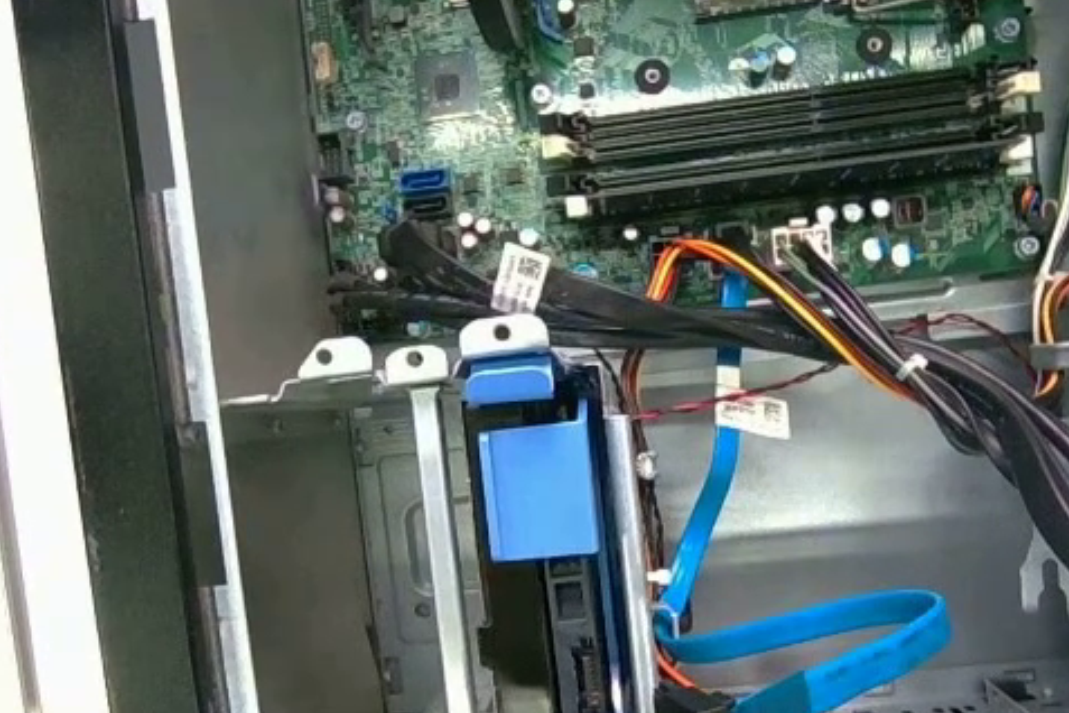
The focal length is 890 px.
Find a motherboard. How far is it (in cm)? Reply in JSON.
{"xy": [583, 79], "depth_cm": 30.9}
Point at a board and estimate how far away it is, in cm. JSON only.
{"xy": [413, 95], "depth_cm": 31.4}
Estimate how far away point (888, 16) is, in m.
0.299
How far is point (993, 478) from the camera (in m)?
0.321
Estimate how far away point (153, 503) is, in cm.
16.6
